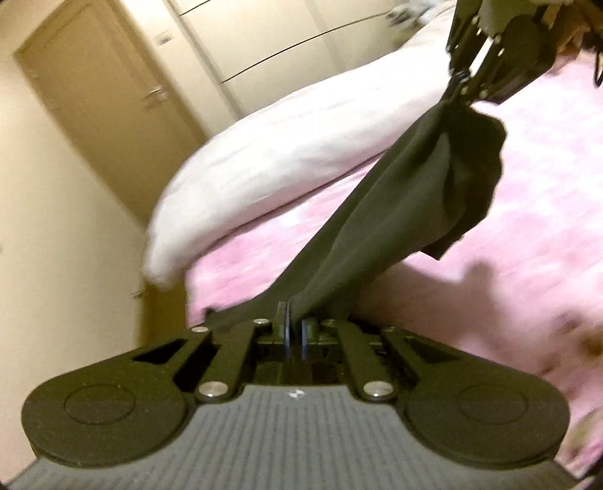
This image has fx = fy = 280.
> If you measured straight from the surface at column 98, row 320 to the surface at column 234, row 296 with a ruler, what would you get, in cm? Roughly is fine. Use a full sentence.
The straight-line distance between the surface at column 98, row 320 and the surface at column 234, row 296 is 106 cm.
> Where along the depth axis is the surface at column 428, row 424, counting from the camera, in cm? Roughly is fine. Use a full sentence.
The camera depth at the surface at column 428, row 424 is 5 cm.
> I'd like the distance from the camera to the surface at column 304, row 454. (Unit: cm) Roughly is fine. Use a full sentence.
Measured from the camera, the surface at column 304, row 454 is 4 cm away.
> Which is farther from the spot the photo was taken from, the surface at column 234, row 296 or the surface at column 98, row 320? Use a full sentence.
Of the surface at column 234, row 296 and the surface at column 98, row 320, the more distant from the viewpoint is the surface at column 98, row 320.
